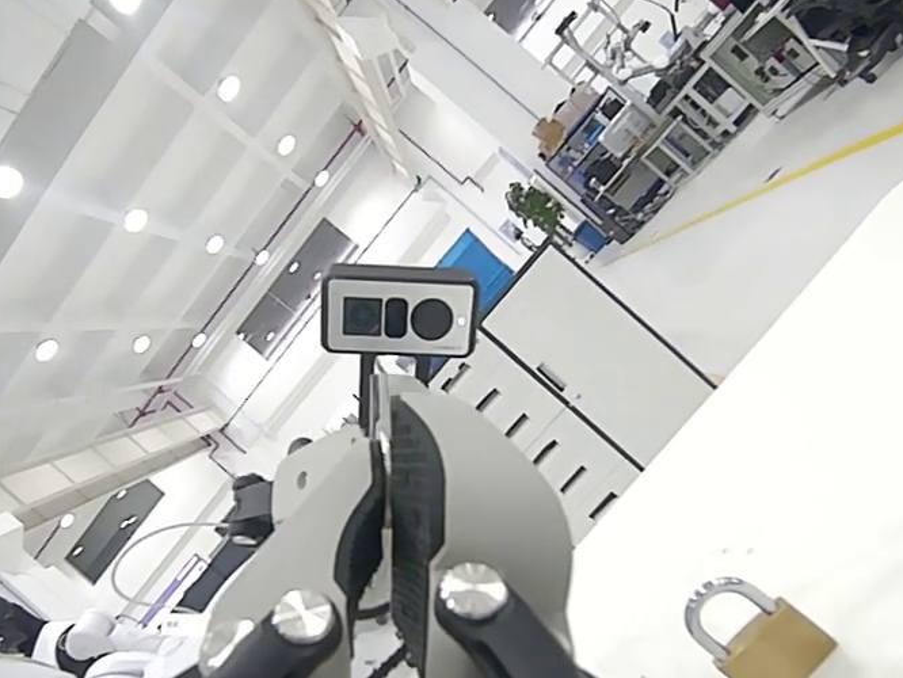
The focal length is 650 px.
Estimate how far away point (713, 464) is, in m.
0.49
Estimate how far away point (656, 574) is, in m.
0.46
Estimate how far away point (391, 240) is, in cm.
673.4
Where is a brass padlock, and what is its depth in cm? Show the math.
Location: (774, 652)
Opposite edges: (722, 673), (780, 600)
Size in the image = sqrt((780 - 722)**2 + (673 - 600)**2) = 93 px
Physical size ~ 4.3 cm
Distance from the camera = focal length * physical size / size in the image = 650 * 4.3 / 93 = 30.1 cm
